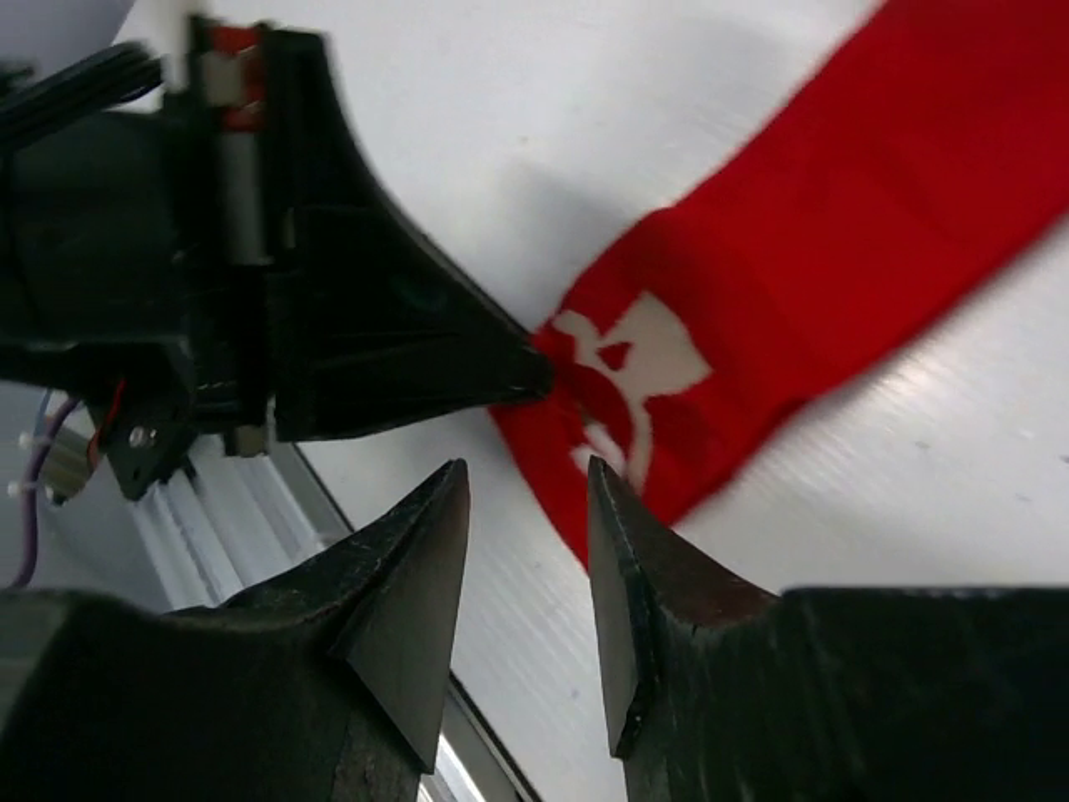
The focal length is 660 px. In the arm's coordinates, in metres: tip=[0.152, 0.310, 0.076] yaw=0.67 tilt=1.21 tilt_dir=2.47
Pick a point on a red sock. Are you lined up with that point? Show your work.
Red sock: at (914, 166)
Going straight down, the gripper lands at: (644, 506)
Offset right in the image ~ 0.086 m
Offset up in the image ~ 0.090 m
Image right, in the arm's axes = (cos(yaw), sin(yaw)) = (cos(0.67), sin(0.67)) = (0.784, 0.621)
Image up, in the arm's axes = (-sin(yaw), cos(yaw)) = (-0.621, 0.784)
Move = offset right * image right + offset up * image up = 0.086 * (0.784, 0.621) + 0.090 * (-0.621, 0.784) = (0.012, 0.124) m
Goal = tip + move = (0.152, 0.310) + (0.012, 0.124) = (0.164, 0.434) m
Distance to move = sqrt(0.012**2 + 0.124**2) = 0.125 m
Lined up (within 0.02 m)? 0.125 >= 0.02, so no
